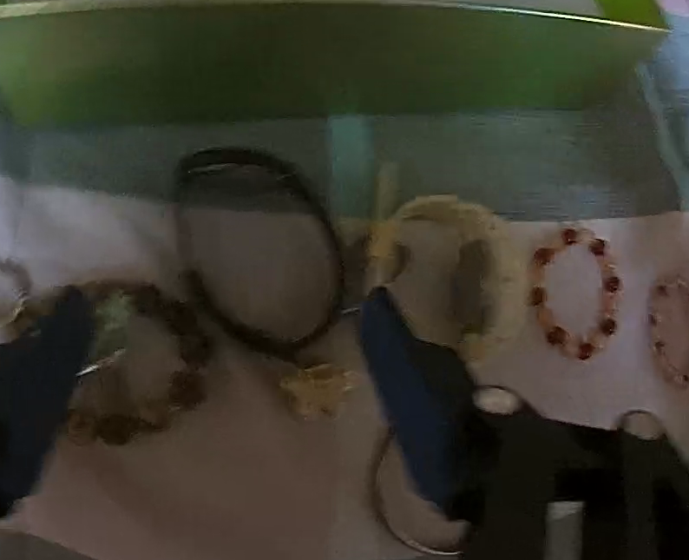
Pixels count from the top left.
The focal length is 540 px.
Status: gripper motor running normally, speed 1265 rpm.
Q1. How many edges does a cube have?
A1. Twelve edges.

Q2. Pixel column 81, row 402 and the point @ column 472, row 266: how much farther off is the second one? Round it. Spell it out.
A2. two inches

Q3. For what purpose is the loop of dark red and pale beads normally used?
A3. It is normally worn around the wrist as decoration.

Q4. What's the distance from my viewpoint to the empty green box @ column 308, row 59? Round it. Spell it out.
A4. six inches

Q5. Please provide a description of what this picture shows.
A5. A black gripper with blue fingertips is positioned above several loop-shaped accessories, some of them beaded, which lie on a pale surface in front of a green object.

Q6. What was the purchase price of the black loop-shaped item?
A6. The photo cannot reveal that.

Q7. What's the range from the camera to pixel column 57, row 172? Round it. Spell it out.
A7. seven inches

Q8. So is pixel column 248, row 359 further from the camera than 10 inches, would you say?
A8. no

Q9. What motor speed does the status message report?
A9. The reported motor speed is 1265 rpm.

